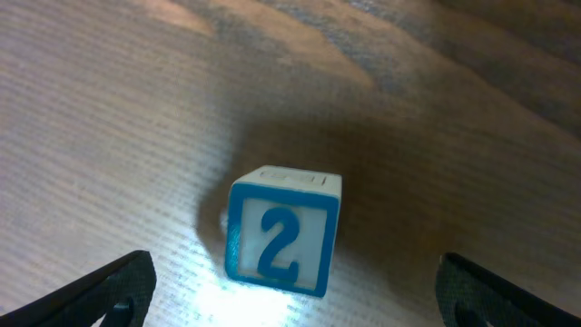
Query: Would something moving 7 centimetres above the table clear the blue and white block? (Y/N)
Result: Y
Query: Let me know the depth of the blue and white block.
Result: In camera coordinates, the blue and white block has a depth of 7.7 centimetres.
